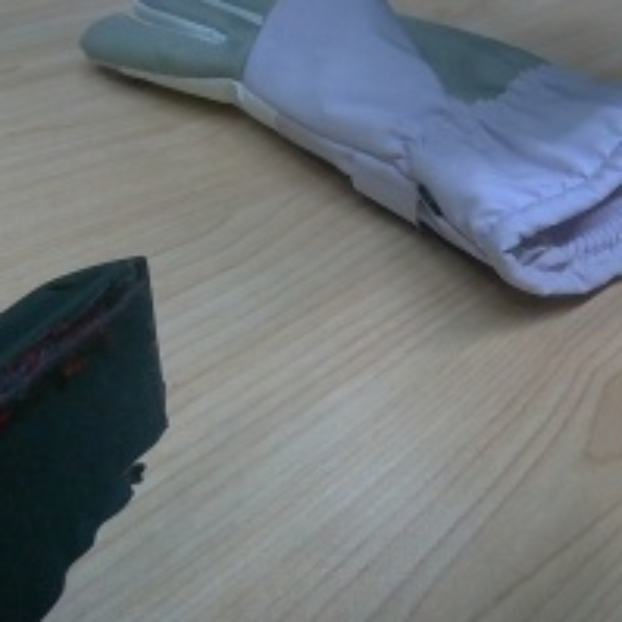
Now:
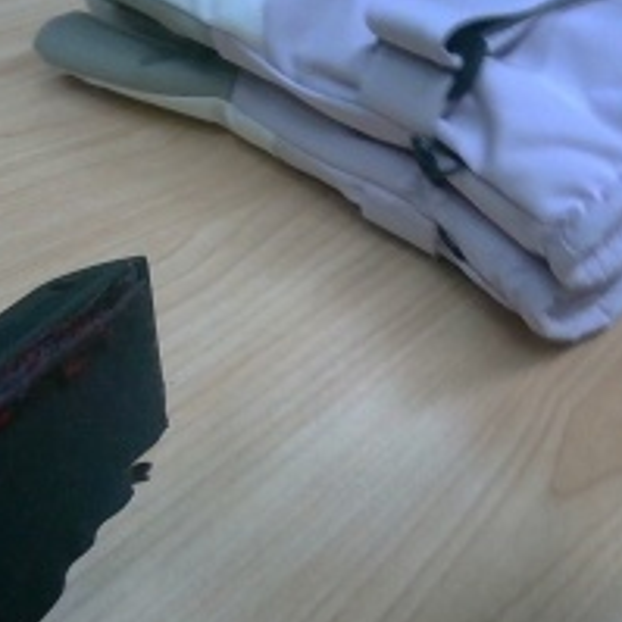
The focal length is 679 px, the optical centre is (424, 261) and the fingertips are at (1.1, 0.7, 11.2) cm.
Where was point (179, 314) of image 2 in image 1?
[214, 284]
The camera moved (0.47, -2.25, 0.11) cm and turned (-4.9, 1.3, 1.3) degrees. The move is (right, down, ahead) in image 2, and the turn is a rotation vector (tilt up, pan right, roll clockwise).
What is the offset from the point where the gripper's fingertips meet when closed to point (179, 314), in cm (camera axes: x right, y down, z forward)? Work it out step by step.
In image 1: (214, 284)
Lens distortion: small
Corrected for the turn = (214, 284) rotated by (4.9, -1.3, -1.3) degrees = (197, 231)
Disparity in y = 231 - 314 = -83 px
Pixels from centre = 231 - 261 = -30 px
Depth = (focal length · move down - pixels from centre · move ahead) / disparity = (679 · (-2.25) - (-30) · 0.11) / (-83) = (-1527.75 - (-3.3)) / (-83) = -1524.45 / (-83) = 18.4 cm
Right of the camera = (x - centre x) · depth / focal length = (179 - 424) · 18.4 / 679 = -6.6 cm
Down from the camera = (y - centre y) · depth / focal length = (314 - 261) · 18.4 / 679 = 1.4 cm
From the fingertips = (right, down, depth) - fingertips = (-6.6, 1.4, 18.4) - (1.1, 0.7, 11.2) = (-7.7, 0.7, 7.2) cm
If I closed now, would that point be between the fingertips? no
